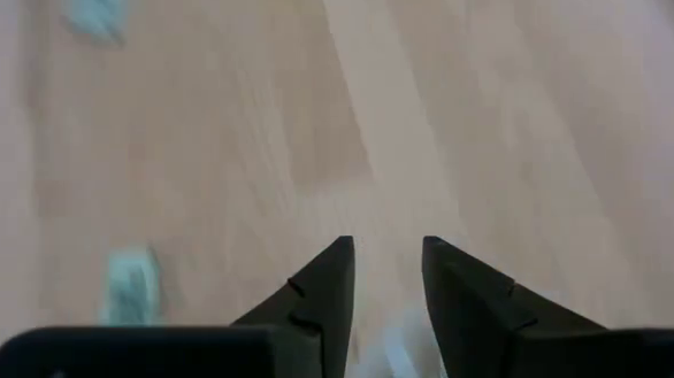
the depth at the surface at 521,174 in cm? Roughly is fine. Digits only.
24
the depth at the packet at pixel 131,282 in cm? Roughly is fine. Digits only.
20
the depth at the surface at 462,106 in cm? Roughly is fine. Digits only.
25
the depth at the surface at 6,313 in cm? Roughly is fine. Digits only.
20
